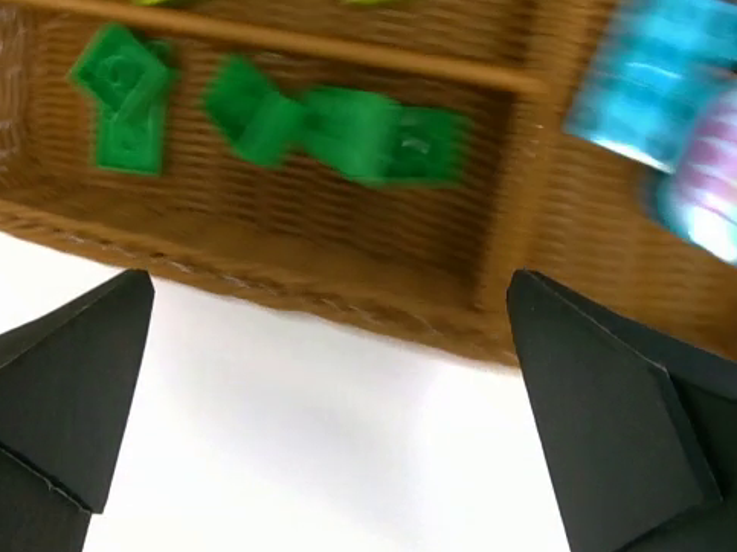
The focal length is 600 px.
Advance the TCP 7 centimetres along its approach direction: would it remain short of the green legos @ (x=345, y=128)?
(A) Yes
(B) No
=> A
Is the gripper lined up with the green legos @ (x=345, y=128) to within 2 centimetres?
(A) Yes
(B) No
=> B
